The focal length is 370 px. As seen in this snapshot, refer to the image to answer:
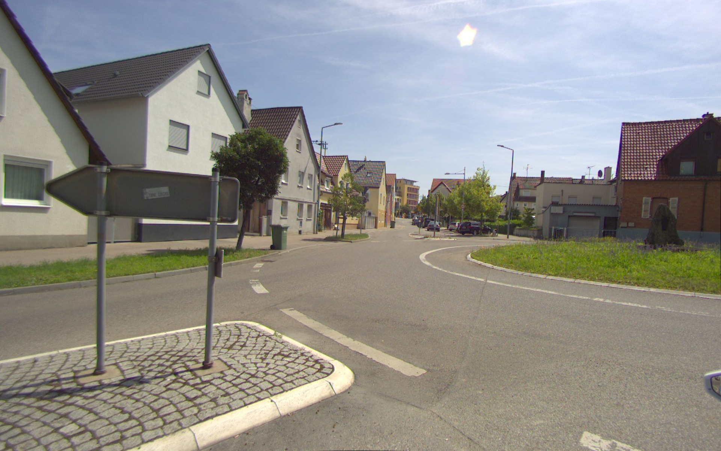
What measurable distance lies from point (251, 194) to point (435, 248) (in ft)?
30.3

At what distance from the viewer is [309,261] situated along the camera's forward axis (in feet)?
40.1

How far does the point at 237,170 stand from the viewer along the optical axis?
12341 mm

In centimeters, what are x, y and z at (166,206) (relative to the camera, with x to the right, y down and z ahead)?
(-172, -18, 323)

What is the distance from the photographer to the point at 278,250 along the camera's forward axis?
582 inches

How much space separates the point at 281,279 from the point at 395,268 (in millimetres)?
3753

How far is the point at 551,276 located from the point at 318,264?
6.59 meters

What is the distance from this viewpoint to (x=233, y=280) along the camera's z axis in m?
8.35

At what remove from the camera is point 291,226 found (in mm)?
26248

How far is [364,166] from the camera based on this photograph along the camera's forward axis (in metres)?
52.8

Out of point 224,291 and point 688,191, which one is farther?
point 688,191

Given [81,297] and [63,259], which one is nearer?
[81,297]

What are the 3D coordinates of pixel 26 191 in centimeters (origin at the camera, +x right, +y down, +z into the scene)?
(-1092, -115, 1200)

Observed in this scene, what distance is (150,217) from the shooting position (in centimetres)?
319

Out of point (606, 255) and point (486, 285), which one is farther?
point (606, 255)

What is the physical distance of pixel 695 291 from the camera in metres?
7.97

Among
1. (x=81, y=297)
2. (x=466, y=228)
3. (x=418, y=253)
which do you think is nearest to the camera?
(x=81, y=297)

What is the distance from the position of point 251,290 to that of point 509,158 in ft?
107

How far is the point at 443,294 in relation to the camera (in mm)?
7490

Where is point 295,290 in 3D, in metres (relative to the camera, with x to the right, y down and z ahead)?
(-1.35, 1.19, 7.38)

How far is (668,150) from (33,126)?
3630 cm

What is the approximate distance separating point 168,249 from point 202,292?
6.29 metres

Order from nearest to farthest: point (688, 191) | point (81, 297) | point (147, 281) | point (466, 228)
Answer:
point (81, 297) → point (147, 281) → point (688, 191) → point (466, 228)
